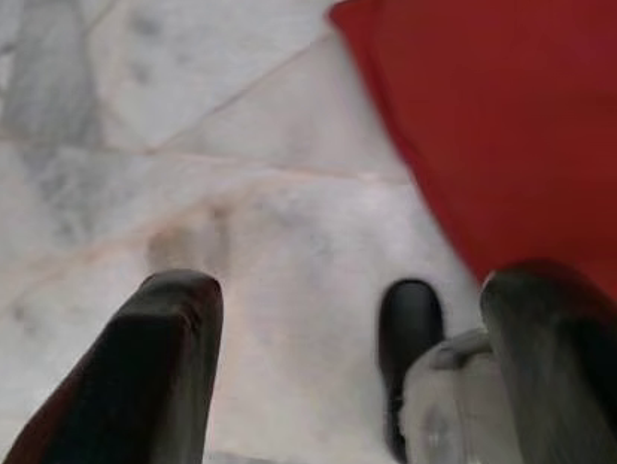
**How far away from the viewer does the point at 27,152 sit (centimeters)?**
67 centimeters.

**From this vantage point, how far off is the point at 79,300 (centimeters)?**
66 centimeters.

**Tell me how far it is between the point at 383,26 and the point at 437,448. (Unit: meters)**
0.37 meters.

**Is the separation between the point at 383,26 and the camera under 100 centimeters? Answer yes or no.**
Yes.

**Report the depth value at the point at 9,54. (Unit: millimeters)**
667 millimeters.

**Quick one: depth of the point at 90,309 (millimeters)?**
660 millimeters.

